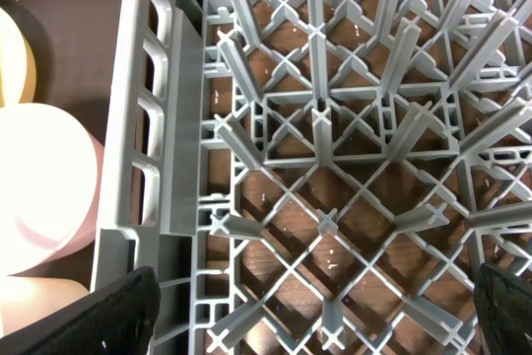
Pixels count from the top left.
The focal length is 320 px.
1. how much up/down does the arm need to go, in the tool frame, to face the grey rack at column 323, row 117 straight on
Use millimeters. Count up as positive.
30
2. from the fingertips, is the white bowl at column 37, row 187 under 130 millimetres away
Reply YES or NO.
NO.
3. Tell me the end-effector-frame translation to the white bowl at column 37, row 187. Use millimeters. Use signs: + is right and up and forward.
[-224, -45, 158]
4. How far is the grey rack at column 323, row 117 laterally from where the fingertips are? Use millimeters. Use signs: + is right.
6
